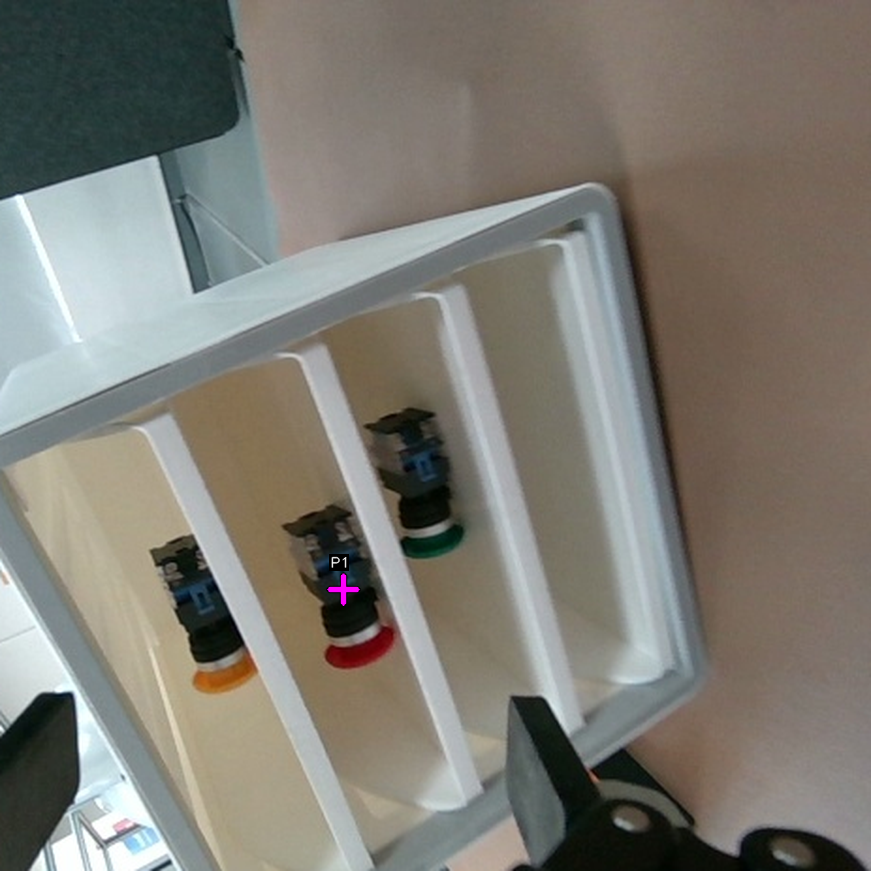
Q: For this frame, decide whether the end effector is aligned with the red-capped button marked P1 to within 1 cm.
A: No.
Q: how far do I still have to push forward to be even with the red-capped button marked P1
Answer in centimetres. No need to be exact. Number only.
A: 20
